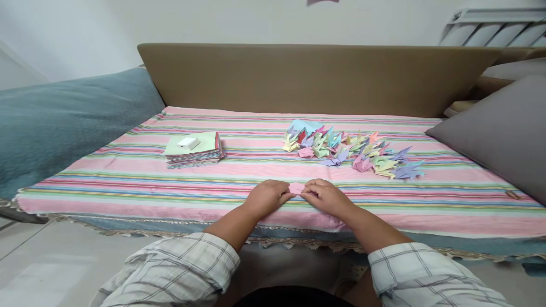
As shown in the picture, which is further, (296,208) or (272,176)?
(272,176)

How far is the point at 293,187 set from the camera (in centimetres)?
37.0

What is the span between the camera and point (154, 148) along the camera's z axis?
520 millimetres

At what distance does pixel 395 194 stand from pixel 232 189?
40.3cm

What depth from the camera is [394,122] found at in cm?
70.2

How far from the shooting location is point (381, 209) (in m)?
0.33

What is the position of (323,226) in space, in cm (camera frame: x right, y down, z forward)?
(11.7, 22.6, 33.4)

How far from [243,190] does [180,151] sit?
23.0cm

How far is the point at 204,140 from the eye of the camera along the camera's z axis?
47.1 cm

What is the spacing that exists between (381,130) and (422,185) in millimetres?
365

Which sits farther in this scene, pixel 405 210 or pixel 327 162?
pixel 327 162

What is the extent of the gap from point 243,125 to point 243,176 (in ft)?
1.14

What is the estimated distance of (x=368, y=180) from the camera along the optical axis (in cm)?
39.7

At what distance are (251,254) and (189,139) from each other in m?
0.64

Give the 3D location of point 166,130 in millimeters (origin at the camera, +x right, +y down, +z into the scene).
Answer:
(-449, -126, 646)

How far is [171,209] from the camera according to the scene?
35.5 cm

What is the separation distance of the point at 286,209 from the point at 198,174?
0.27 metres

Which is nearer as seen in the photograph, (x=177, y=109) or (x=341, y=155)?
(x=341, y=155)

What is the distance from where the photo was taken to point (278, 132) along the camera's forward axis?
2.049ft

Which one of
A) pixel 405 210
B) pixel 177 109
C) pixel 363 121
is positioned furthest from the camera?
pixel 177 109

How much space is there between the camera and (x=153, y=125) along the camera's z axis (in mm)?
704

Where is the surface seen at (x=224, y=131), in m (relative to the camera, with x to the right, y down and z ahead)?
(-0.193, -0.114, 0.605)

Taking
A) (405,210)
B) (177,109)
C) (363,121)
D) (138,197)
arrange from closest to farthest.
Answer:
(405,210) → (138,197) → (363,121) → (177,109)
